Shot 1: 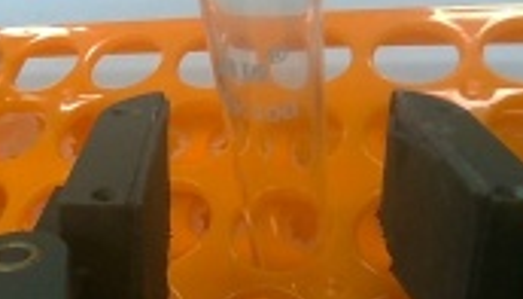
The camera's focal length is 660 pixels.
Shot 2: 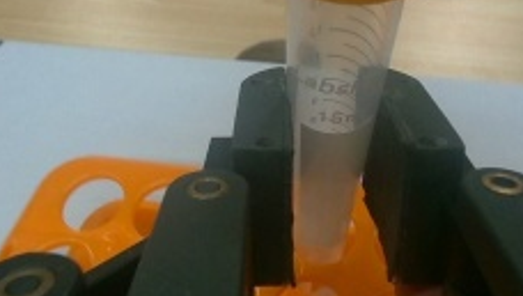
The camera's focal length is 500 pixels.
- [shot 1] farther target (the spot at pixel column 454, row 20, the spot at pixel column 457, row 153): The spot at pixel column 454, row 20.
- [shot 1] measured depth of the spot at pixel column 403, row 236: 93 mm.
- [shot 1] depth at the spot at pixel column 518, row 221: 74 mm.
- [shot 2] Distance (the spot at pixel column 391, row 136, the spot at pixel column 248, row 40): 227 mm.
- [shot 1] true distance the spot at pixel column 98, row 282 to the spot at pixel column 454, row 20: 104 mm.
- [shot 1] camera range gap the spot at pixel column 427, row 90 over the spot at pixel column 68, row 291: 73 mm.
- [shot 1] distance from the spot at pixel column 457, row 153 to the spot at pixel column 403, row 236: 17 mm.
